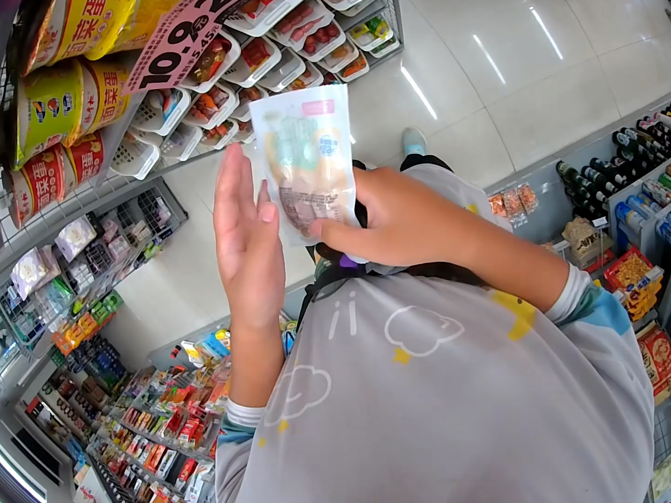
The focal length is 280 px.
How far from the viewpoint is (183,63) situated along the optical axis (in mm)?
311

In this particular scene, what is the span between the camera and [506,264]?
0.745 ft

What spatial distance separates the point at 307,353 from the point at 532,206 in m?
1.213

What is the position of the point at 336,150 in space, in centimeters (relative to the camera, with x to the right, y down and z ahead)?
(0.1, -7.7, 20.7)

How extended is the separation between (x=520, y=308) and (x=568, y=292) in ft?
0.232

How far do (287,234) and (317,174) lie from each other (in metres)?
0.107

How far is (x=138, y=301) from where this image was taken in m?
2.300

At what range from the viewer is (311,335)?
302 mm

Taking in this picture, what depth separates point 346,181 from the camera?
22.1 centimetres

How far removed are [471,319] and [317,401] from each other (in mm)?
151

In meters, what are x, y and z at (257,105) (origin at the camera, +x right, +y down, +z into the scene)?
(-0.074, -0.140, 0.239)

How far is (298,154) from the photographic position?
23.8cm

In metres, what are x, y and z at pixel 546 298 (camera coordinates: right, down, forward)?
(0.220, 0.048, 0.233)

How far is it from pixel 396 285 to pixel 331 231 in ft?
0.298

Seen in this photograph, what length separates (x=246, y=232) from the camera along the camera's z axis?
8.99 inches

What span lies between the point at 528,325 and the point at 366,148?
1.159 meters

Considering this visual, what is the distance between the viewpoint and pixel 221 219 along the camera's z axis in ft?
0.721

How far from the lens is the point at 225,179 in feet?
0.708
